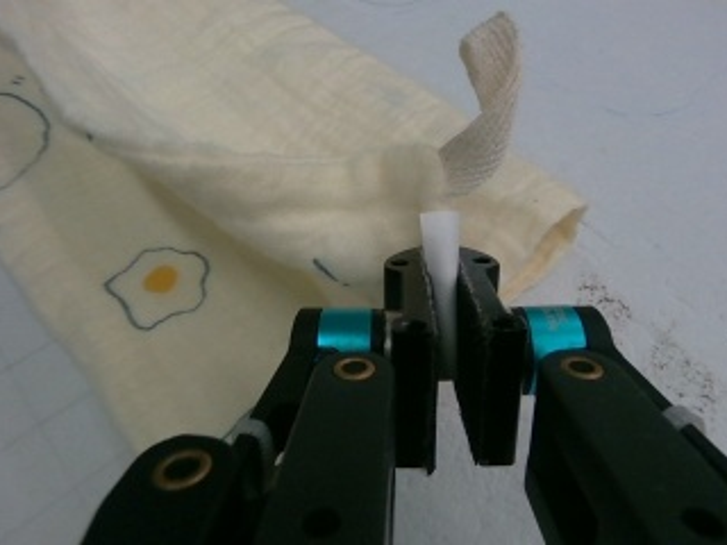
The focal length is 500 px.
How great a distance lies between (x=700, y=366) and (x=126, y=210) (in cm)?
18.4

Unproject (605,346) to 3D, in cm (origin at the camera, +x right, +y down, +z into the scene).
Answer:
(3.9, 1.2, 7.7)

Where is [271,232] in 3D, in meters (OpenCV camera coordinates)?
(-0.025, -0.011, 0.136)

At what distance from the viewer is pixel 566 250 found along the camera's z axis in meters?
0.162

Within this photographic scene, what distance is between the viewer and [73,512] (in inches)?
4.43

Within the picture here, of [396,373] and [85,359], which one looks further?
[85,359]

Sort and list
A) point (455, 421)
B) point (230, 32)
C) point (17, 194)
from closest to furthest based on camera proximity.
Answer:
1. point (455, 421)
2. point (17, 194)
3. point (230, 32)

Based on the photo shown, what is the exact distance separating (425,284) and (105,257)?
0.109m

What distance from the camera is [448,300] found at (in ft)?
0.315

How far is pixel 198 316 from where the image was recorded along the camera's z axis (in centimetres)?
14.2

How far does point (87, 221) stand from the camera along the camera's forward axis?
0.161 meters

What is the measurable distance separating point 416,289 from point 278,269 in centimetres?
6.5

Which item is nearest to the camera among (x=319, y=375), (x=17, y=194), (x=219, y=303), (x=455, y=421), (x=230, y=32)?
(x=319, y=375)

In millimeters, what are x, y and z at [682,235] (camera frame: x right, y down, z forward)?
(113, -13, 169)

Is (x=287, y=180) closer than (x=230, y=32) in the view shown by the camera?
Yes

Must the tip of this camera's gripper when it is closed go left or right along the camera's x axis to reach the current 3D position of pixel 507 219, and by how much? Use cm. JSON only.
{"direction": "right", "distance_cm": 3.3}

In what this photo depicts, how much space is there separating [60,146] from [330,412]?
0.170 meters

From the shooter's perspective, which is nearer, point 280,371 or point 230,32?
point 280,371

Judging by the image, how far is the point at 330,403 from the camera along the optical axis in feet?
0.205

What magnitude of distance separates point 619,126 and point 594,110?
13 millimetres

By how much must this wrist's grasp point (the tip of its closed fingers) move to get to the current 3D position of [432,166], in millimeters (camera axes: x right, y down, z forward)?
(5, -36, 24)

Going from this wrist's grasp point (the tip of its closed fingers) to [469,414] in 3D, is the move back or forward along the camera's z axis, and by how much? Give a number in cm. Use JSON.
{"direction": "back", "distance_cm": 2.7}

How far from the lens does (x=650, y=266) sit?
0.160 meters

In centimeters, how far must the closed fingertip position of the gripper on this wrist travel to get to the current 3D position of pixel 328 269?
2.8

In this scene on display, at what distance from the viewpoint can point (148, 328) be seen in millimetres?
140

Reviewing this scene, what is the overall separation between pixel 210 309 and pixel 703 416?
0.141m

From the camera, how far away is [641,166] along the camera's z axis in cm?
18.8
